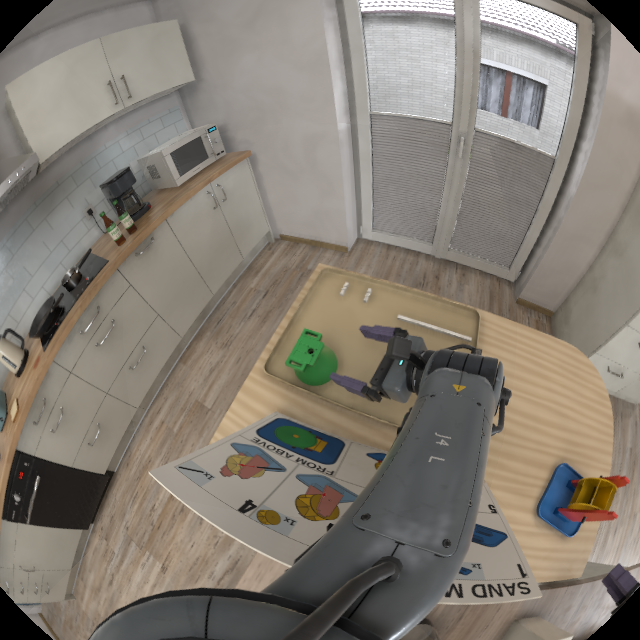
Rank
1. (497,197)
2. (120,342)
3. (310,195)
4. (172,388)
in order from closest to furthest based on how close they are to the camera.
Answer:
(120,342), (497,197), (172,388), (310,195)

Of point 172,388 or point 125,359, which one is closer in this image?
point 125,359

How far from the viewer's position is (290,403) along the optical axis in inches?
18.89

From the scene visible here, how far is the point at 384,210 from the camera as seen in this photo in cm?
173.4

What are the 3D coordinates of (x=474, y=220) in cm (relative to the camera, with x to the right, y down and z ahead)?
(107.3, -69.1, 142.0)

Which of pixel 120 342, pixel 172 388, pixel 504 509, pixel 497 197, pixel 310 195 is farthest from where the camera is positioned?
pixel 310 195

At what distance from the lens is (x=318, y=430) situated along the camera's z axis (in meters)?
0.431

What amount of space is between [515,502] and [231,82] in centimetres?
229.1

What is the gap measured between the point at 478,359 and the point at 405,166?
160.7 centimetres

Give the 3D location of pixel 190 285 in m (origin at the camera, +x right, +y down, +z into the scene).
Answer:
(-0.858, -0.229, 1.501)

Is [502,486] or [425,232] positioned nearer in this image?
[502,486]

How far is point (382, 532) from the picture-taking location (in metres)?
0.071

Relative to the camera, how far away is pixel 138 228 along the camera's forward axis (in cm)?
106.5

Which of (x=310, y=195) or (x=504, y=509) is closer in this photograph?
(x=504, y=509)

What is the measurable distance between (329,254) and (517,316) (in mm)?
1587

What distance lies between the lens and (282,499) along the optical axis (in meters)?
0.220

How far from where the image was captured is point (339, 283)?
63.2 centimetres

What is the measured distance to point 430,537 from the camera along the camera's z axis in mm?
64

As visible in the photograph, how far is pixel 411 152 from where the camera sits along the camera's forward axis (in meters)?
1.265

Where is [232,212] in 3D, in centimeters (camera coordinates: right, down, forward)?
(-63.2, -77.6, 162.4)

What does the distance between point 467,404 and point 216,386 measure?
5.224ft

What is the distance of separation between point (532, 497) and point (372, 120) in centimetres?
183.3

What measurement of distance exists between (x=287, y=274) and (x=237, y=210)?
64.0cm
